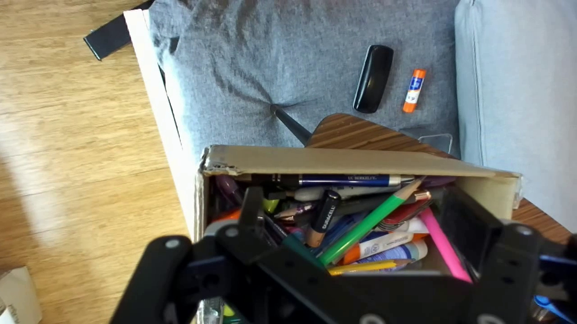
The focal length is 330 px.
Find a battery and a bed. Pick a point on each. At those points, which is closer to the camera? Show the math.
Battery: at (323, 216), depth: about 25.4 cm
Bed: at (279, 54), depth: about 74.8 cm
Comparison: 25.4 < 74.8
Closer: battery
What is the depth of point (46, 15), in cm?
102.2
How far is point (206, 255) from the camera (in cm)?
11.1
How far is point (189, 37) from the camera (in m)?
0.736
